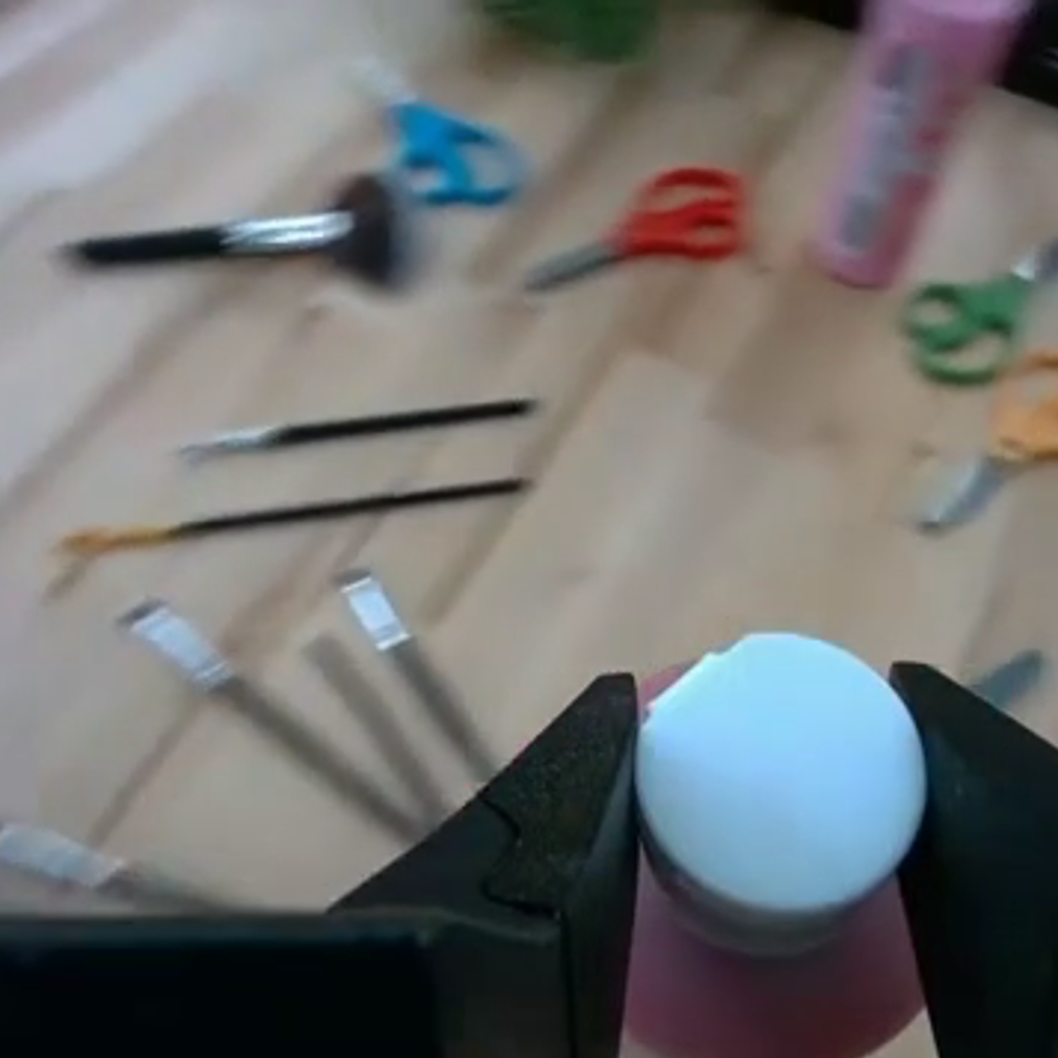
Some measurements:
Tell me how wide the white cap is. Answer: approx. 2.8 cm
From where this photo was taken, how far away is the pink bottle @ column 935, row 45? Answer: approx. 35.4 cm
